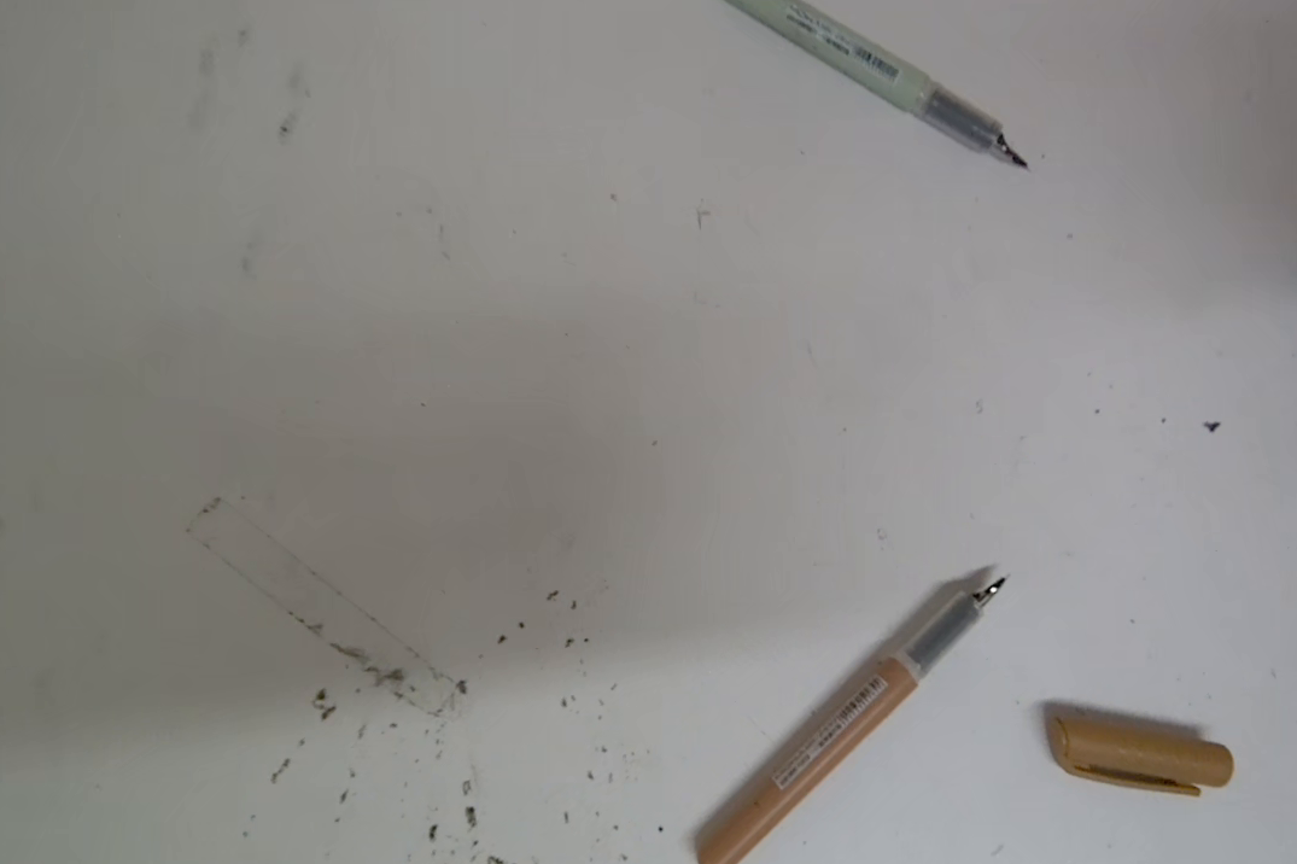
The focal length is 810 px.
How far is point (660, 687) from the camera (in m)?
0.234
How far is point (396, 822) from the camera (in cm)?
21.7
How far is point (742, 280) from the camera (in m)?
0.257
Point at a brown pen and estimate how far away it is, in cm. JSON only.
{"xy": [864, 705], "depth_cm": 24.0}
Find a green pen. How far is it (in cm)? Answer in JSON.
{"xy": [880, 71], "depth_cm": 27.0}
